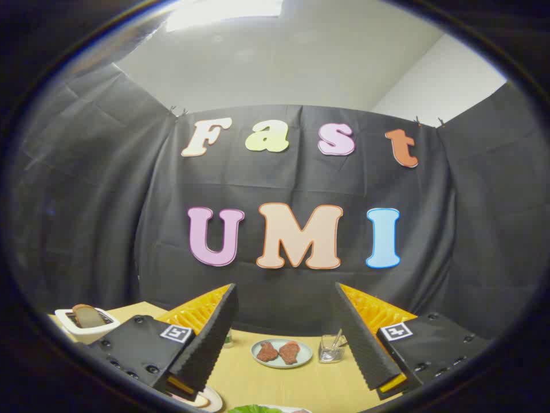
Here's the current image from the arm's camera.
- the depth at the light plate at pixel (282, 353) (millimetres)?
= 423
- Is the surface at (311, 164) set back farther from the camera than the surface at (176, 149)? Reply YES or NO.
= NO
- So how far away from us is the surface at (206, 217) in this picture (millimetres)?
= 835
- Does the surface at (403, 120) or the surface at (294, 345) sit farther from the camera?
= surface at (403, 120)
